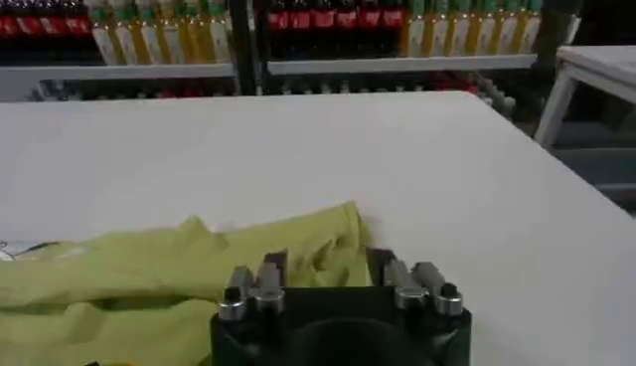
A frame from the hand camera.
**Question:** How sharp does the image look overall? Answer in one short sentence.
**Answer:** The image is somewhat soft and blurry.

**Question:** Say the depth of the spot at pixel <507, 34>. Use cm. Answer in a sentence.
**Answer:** The range from the camera to the spot at pixel <507, 34> is 105.3 centimetres.

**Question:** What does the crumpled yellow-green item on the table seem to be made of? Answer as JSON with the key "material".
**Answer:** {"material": "fabric"}

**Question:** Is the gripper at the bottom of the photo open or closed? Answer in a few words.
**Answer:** It is open.

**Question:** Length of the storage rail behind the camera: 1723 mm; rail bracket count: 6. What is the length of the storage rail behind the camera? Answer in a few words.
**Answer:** 1723 mm

